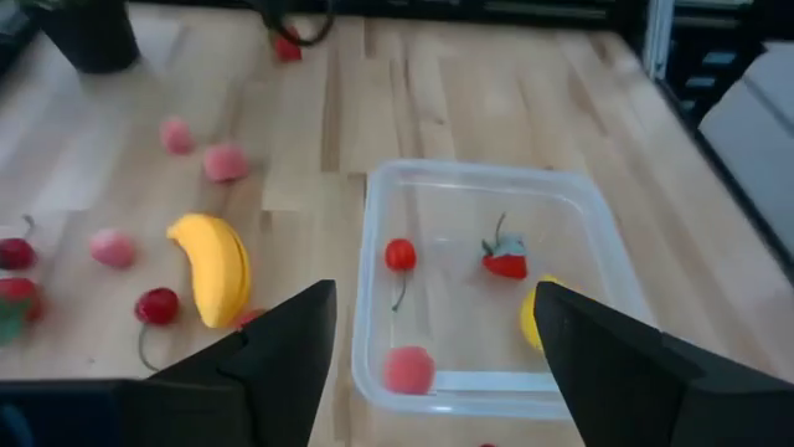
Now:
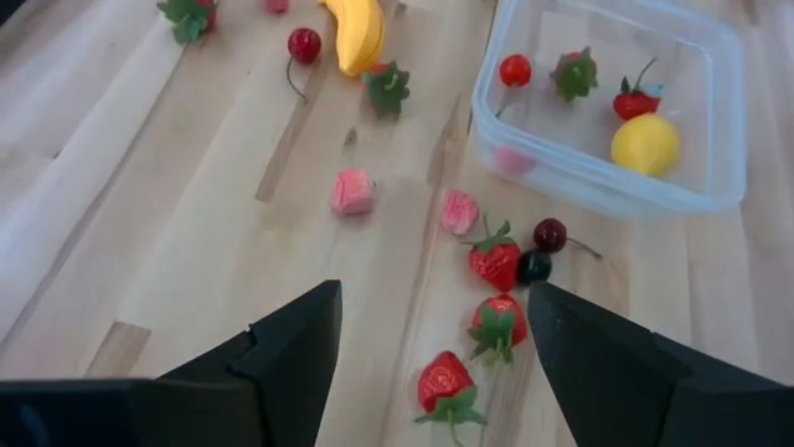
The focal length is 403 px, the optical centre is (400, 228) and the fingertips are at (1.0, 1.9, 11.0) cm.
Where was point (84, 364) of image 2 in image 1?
out of view
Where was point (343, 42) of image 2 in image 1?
[201, 293]
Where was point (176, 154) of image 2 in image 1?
out of view
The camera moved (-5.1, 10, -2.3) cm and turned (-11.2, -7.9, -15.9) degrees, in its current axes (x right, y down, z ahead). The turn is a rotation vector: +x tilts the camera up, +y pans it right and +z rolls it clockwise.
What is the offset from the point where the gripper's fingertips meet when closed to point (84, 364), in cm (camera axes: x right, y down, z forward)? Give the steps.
In image 1: out of view, so can't triangulate
Depth by eye ≈ 22.1 cm
Right of the camera ≈ -17.6 cm
Down from the camera ≈ 7.6 cm
From the fingertips = (right, down, depth) − fingertips = (-17.6, 7.6, 22.1) − (1.0, 1.9, 11.0) = (-18.6, 5.7, 11.1) cm
If I closed now, would that point be between the fingertips? no
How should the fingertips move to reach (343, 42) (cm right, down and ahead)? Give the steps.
In image 1: (201, 293)
Lens distortion: small
Corrected for the turn = (201, 293) rotated by (11.2, 7.9, 15.9) degrees = (267, 167)
Shift in y = 167 − 42 = 125 px
Pixels from centre = 167 − 228 = -61 px
Depth = (focal length × move down − pixels from centre × move ahead) ÷ shift = (403 × 10 − (-61) × (-2.3)) ÷ 125 = (4030 − 140.3) ÷ 125 = 3889.7 ÷ 125 = 31.1 cm
Right of the camera = (x − centre x) × depth ÷ focal length = (343 − 400) × 31.1 ÷ 403 = -4.4 cm
Down from the camera = (y − centre y) × depth ÷ focal length = (42 − 228) × 31.1 ÷ 403 = -14.4 cm
From the fingertips = (right, down, depth) − fingertips = (-4.4, -14.4, 31.1) − (1.0, 1.9, 11.0) = (-5.4, -16.3, 20.1) cm
If I closed now, would that point be between the fingertips? no
